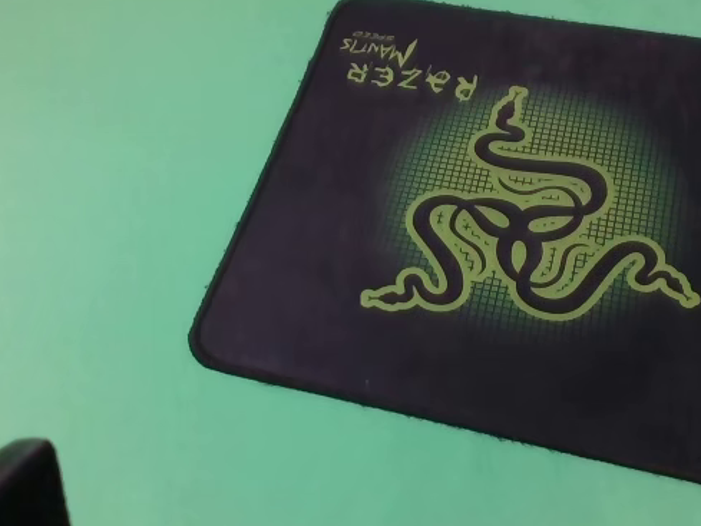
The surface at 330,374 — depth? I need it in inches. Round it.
Roughly 15 in
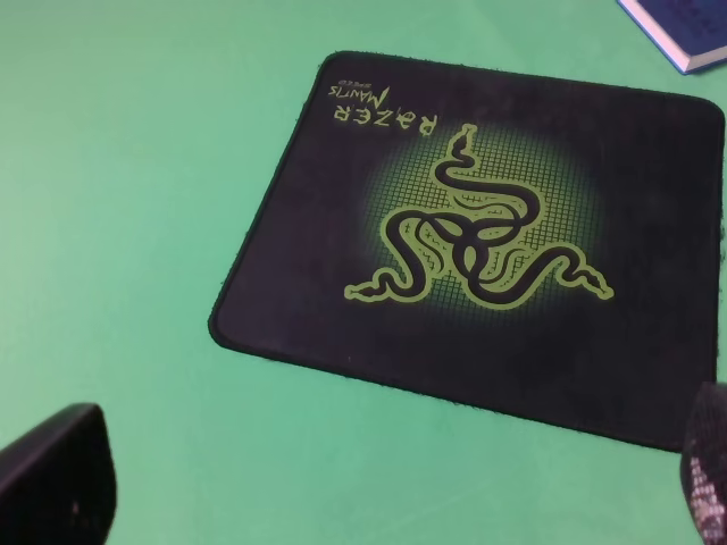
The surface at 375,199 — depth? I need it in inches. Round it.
Roughly 17 in
